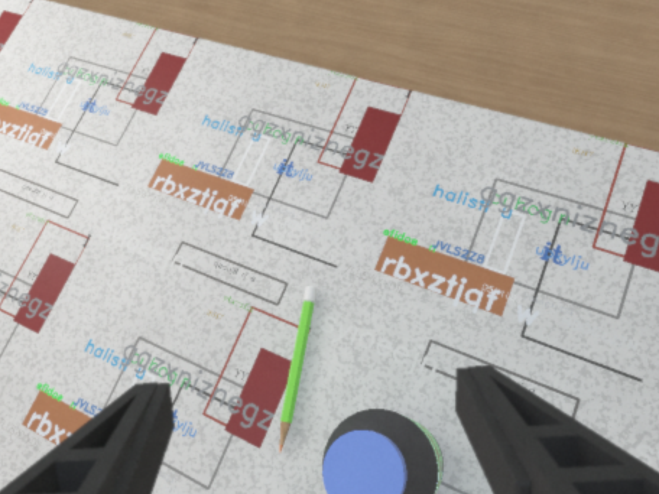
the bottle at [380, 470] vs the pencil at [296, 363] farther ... the pencil
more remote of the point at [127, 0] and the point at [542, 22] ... the point at [127, 0]
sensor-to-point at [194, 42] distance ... 1.6 ft
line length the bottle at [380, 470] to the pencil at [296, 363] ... 0.6 ft
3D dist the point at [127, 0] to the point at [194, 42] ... 4.2 ft
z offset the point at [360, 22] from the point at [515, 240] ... 3.4 ft
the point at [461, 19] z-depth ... 4.5 ft
